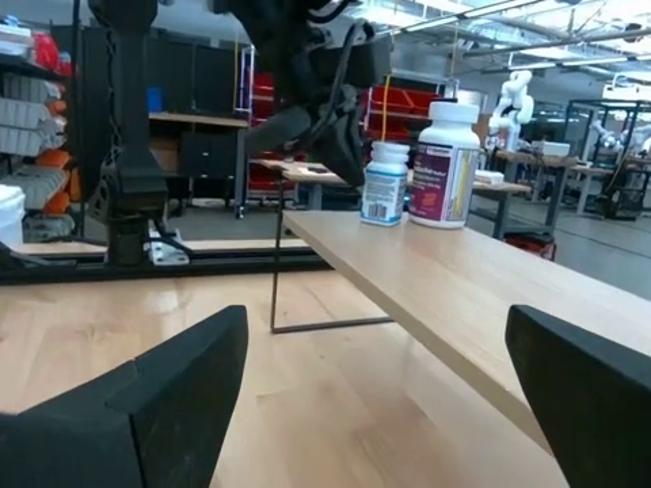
**What is the longest dimension of the white bottle located at <384, 187>? Use millimetres.**
82mm or so.

**narrower than 20mm, the white bottle located at <384, 187>?**
No.

